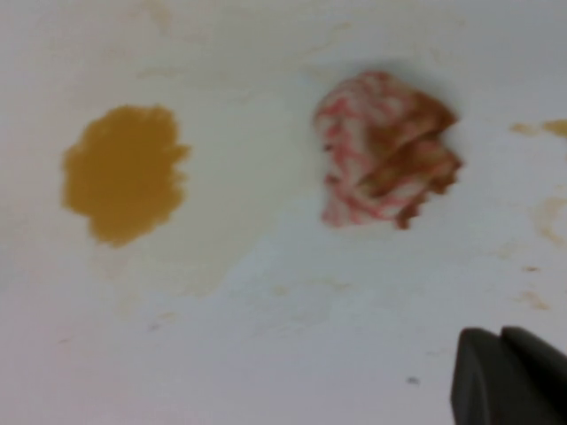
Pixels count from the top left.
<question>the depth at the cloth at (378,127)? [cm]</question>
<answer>36.8cm</answer>
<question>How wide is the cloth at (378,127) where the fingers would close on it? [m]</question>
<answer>0.080m</answer>
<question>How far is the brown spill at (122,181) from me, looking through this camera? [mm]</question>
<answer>468mm</answer>
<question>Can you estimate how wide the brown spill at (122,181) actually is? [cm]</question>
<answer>12.2cm</answer>
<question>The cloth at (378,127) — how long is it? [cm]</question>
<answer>11.4cm</answer>
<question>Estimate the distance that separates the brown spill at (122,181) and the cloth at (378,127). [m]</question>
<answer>0.229m</answer>
